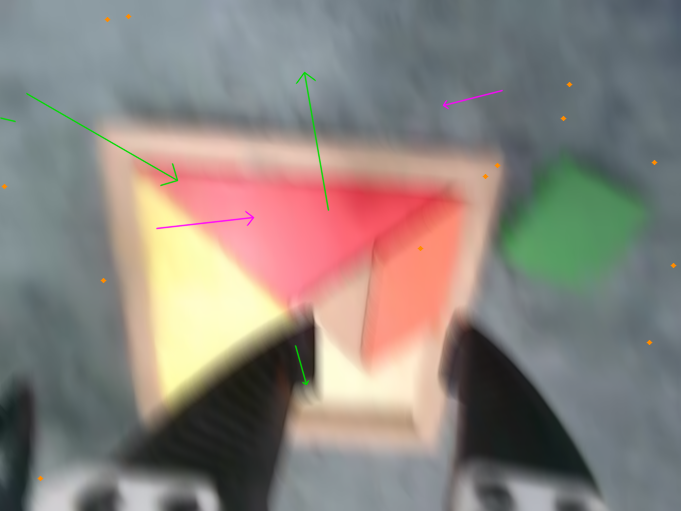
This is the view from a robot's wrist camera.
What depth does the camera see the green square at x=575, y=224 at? 148 mm
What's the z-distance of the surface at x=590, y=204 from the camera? 145 mm
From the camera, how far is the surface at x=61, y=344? 186 mm
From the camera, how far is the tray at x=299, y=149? 144 mm
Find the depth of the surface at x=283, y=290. 164 mm
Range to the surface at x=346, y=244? 155 mm
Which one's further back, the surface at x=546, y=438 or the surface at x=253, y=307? The surface at x=253, y=307
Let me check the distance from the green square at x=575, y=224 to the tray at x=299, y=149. 87 mm
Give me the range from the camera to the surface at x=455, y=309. 166 mm
